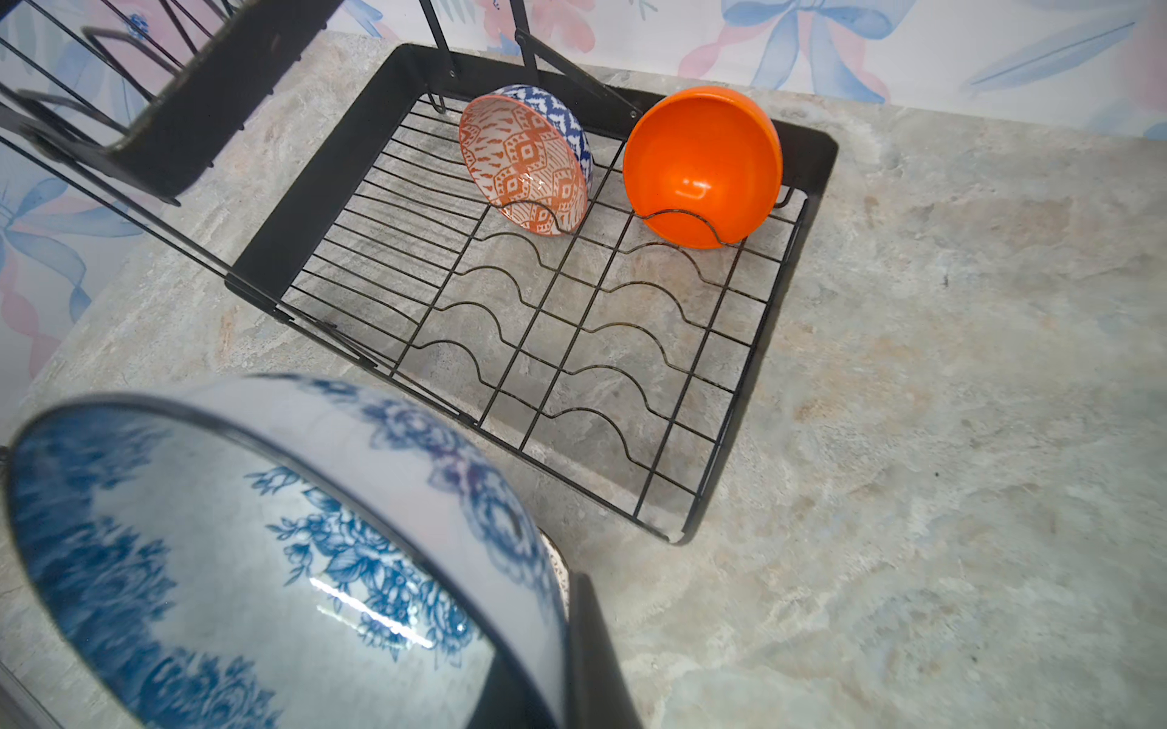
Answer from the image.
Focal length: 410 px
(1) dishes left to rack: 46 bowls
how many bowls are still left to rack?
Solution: 46 bowls left
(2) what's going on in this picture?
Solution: a white bowl with blue flowers is up close to the camera, over a stone-look counter where a black dish rack holds a few colorful bowls.
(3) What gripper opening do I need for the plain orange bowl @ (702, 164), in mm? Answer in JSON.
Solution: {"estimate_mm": 111}
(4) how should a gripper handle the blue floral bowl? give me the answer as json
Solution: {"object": "blue floral bowl", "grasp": "pinch the rim", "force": "gentle but firm", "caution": "it may be breakable, so avoid knocking it on the rack and set it down slowly"}
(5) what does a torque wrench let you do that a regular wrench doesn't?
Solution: it lets you tighten a bolt to a specific torque so it's not too loose or too tight.
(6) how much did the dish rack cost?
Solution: i can't tell the price of the rack from a photo.
